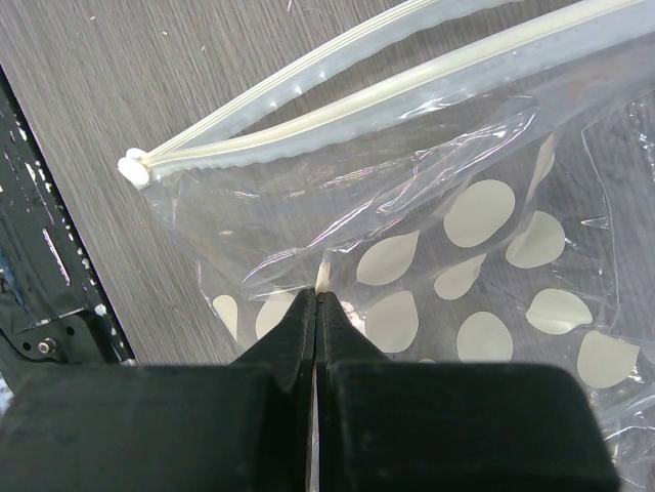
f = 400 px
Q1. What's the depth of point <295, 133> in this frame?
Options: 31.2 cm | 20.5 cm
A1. 20.5 cm

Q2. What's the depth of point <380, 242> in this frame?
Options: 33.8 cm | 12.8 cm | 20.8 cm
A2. 20.8 cm

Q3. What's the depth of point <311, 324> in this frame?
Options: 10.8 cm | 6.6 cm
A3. 10.8 cm

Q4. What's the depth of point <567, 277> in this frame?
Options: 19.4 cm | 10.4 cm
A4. 19.4 cm

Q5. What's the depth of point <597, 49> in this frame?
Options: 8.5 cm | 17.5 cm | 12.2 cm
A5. 17.5 cm

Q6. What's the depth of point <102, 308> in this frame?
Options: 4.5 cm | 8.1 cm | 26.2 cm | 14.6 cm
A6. 26.2 cm

